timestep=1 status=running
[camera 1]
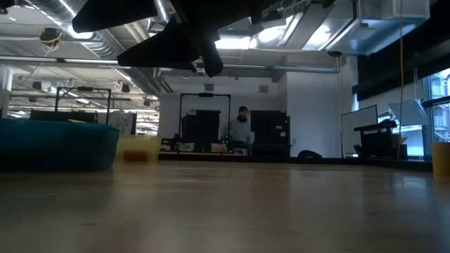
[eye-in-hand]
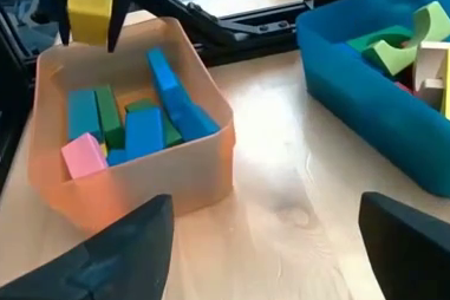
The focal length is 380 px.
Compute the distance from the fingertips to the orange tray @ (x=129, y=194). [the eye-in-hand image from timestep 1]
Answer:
14.6 centimeters, roughly.
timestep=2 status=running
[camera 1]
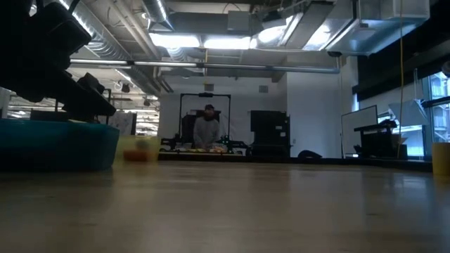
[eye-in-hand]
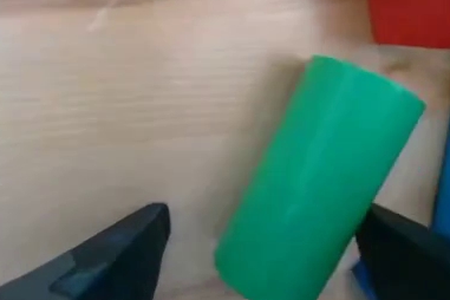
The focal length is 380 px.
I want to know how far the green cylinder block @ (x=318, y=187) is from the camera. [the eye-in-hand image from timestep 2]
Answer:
That's 8.3 centimeters.
